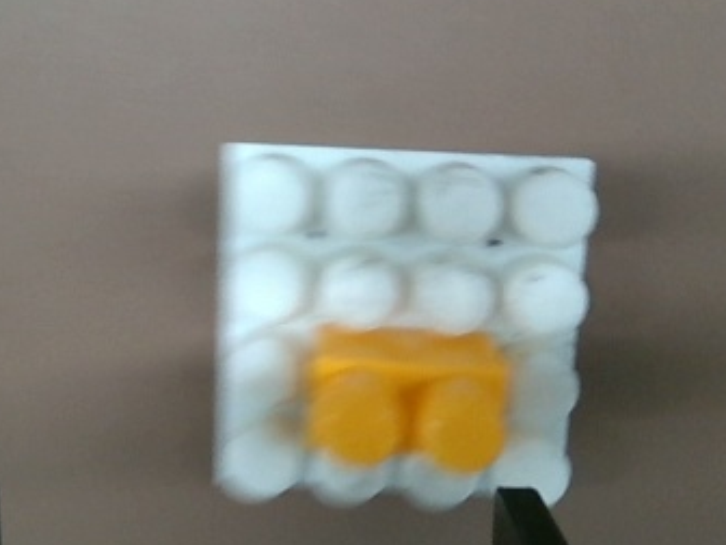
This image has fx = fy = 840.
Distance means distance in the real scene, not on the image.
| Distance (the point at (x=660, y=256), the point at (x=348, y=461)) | 0.14 meters |
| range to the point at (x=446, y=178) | 0.28 meters |
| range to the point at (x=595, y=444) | 0.33 meters |
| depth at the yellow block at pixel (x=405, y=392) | 0.27 meters |
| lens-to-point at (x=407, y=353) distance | 0.28 meters |
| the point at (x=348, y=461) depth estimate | 0.27 meters |
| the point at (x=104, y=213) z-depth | 0.30 meters |
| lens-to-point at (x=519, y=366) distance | 0.30 meters |
